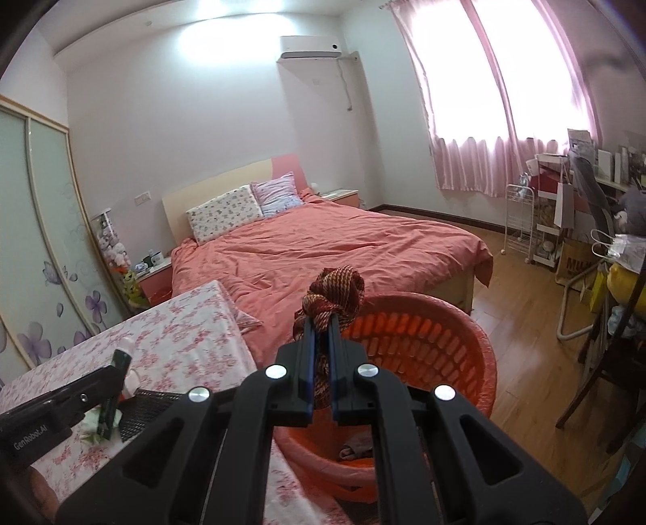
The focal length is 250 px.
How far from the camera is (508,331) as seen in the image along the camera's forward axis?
984 millimetres

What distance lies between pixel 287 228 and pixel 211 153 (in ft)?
4.124

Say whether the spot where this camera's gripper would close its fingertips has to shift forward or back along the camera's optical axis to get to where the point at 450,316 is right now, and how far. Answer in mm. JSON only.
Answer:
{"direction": "forward", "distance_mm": 167}

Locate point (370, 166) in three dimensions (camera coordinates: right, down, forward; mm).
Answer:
(645, -1289, 3077)

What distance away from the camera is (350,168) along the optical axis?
2951mm

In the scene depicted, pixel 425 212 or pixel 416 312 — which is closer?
pixel 416 312

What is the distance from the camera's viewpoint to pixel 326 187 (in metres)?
2.868

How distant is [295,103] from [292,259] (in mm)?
2131

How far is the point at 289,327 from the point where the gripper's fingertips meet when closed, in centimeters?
64.6

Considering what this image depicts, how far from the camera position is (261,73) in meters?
2.103

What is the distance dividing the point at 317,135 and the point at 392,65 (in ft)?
4.207

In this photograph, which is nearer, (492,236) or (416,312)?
(416,312)

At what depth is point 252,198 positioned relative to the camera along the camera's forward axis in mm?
2248

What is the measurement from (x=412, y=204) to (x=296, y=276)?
2305 millimetres

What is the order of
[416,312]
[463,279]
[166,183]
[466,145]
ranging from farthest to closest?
[166,183] > [466,145] > [463,279] > [416,312]

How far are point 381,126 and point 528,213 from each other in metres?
2.025

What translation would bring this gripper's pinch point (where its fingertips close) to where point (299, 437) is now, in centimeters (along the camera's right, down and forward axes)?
(-2.5, 15.4, 9.4)

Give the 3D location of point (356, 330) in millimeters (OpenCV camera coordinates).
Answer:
(57, 110, 393)

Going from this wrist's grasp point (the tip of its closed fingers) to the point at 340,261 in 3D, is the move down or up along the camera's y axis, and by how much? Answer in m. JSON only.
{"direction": "up", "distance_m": 0.048}

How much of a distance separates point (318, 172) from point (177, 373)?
109.02 inches

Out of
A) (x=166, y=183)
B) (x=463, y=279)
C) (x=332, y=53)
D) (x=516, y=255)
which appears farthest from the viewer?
(x=332, y=53)

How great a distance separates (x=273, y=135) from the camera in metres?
2.403

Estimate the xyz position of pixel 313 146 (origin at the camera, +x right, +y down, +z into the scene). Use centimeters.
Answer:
(-10.1, -135.8, 265.0)

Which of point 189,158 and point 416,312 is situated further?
point 189,158

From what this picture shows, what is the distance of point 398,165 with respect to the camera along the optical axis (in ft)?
9.141

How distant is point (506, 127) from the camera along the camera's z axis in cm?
138.5

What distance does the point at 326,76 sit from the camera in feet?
8.035
